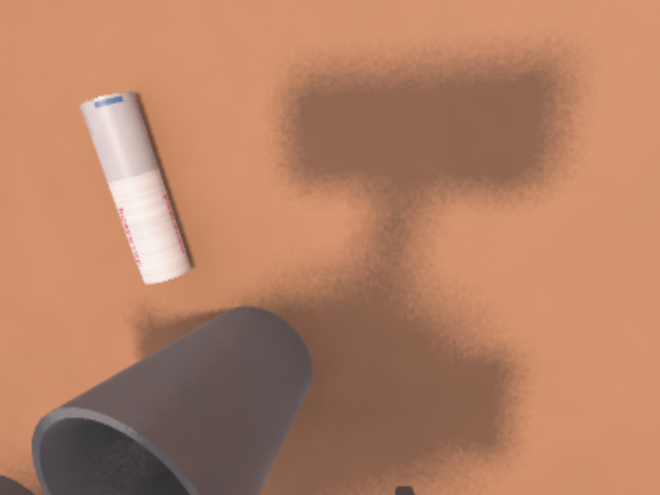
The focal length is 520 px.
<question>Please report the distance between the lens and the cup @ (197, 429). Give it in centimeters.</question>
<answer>About 12.9 cm.</answer>
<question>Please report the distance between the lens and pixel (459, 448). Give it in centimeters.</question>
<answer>About 18.3 cm.</answer>
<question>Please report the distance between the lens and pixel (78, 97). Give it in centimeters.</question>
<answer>About 19.1 cm.</answer>
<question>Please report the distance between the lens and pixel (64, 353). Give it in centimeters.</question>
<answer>About 24.9 cm.</answer>
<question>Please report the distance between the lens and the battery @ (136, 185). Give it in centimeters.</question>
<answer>About 17.5 cm.</answer>
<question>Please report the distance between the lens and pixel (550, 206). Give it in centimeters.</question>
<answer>About 14.6 cm.</answer>
